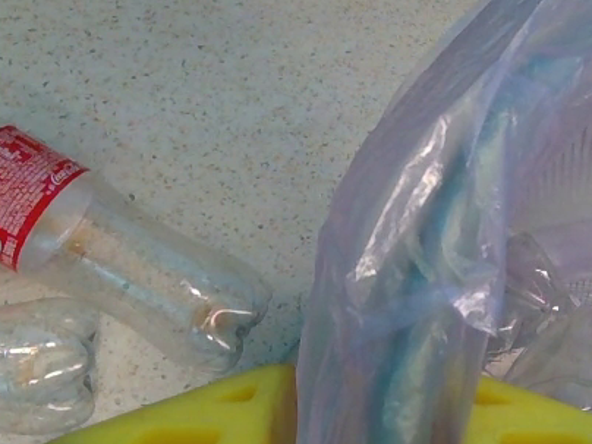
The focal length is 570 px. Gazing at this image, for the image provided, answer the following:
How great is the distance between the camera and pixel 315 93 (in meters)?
0.41

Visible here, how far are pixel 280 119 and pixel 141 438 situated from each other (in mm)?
339

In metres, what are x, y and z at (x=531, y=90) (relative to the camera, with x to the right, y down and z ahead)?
(0.034, -0.019, 0.079)

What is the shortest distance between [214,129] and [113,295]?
123mm

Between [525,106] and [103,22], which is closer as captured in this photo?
[525,106]

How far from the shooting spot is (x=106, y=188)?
1.063ft

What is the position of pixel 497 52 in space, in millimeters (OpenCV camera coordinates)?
(29, -25, 79)

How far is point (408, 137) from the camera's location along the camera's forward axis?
75 mm

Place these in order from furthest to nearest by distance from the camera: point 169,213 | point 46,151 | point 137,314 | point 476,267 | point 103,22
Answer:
point 103,22, point 169,213, point 137,314, point 46,151, point 476,267

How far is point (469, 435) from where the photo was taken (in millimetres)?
67

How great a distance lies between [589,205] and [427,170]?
0.15 metres

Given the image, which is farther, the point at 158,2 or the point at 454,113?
the point at 158,2

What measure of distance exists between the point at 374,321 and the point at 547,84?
44 mm

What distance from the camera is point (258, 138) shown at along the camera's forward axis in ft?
1.27

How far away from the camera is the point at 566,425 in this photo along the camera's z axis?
0.07 metres

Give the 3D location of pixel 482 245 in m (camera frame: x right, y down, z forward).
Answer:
(0.023, 0.003, 0.069)

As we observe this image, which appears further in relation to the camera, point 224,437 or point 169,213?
point 169,213

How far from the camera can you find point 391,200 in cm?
7.2

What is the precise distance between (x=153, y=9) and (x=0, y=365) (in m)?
0.24

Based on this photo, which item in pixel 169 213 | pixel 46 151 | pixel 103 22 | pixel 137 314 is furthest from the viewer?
pixel 103 22

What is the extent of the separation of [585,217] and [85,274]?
256 millimetres

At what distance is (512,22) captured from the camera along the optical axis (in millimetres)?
83

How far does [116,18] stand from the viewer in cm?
39.2
